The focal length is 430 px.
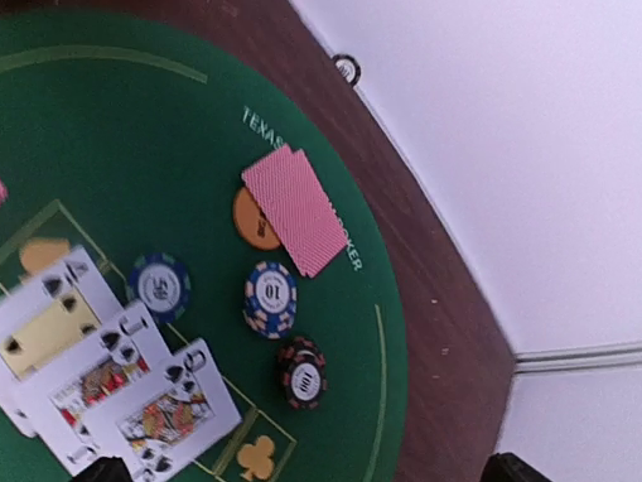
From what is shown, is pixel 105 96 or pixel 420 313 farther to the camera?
pixel 420 313

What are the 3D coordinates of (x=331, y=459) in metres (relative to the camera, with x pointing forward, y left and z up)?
(0.305, -0.009, -0.171)

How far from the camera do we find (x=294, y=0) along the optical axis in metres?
0.403

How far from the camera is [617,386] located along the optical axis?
1.724 feet

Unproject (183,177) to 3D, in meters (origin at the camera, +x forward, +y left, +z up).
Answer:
(0.264, 0.088, 0.041)

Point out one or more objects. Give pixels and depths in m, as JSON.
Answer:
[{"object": "face-up cards", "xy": [99, 370], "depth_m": 0.194}]

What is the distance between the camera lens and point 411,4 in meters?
0.369

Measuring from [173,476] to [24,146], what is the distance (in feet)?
0.679

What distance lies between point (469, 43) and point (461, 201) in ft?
0.653

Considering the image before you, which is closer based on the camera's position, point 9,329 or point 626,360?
point 9,329

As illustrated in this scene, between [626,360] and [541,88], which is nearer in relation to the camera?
[541,88]

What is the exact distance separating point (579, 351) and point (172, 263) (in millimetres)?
631

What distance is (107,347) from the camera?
200 millimetres

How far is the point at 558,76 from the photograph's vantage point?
354 millimetres

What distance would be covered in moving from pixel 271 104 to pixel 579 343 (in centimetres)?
57.2

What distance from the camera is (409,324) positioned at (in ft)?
1.365

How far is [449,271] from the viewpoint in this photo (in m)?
0.502

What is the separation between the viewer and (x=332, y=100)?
0.400 metres
